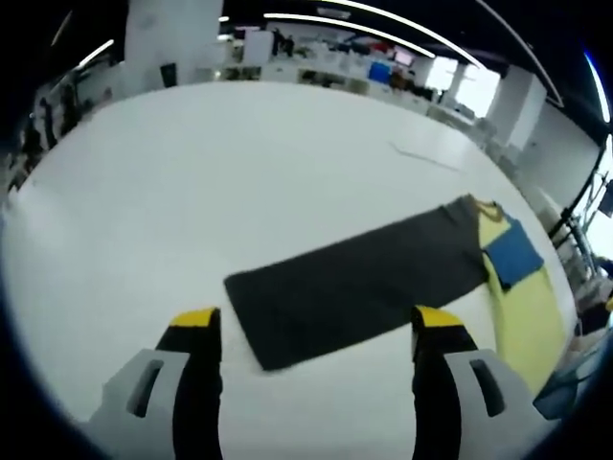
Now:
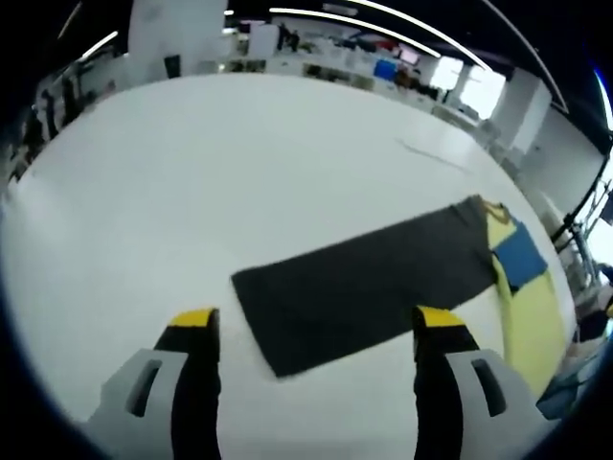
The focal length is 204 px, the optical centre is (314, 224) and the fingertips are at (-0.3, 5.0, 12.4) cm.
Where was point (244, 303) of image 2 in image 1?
[236, 306]
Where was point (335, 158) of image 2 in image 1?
[326, 165]
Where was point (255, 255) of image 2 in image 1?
[246, 260]
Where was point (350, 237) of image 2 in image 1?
[340, 239]
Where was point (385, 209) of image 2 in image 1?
[374, 212]
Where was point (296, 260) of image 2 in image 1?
[287, 263]
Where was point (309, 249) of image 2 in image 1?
[299, 253]
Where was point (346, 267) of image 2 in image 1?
[336, 269]
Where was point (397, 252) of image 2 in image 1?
[386, 253]
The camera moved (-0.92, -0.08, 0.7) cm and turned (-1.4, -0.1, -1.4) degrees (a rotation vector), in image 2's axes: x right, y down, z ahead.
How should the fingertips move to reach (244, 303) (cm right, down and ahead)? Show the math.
Same point in image 1: (236, 306)
Lens distortion: too large to triangulate
Estimated depth ≈ 13.6 cm
Right of the camera ≈ -5.2 cm
Down from the camera ≈ 5.8 cm
Offset = (right, down, depth) - fingertips = (-5.2, 5.8, 13.6) - (-0.3, 5.0, 12.4) = (-4.9, 0.8, 1.2) cm
Between the fingers? maybe
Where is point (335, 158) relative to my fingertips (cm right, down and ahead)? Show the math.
Same point in image 1: (326, 165)
Lens distortion: small
Without the rotation = (326, 165) rotated by (1.4, 0.1, 1.4) degrees = (328, 160)
Disparity in x = 328 - 335 = -7 px, too small to triangulate
Estimated depth ≈ 29.1 cm
Right of the camera ≈ 3.1 cm
Down from the camera ≈ -9.8 cm
Offset = (right, down, depth) - fingertips = (3.1, -9.8, 29.1) - (-0.3, 5.0, 12.4) = (3.4, -14.8, 16.7) cm
Between the fingers? no
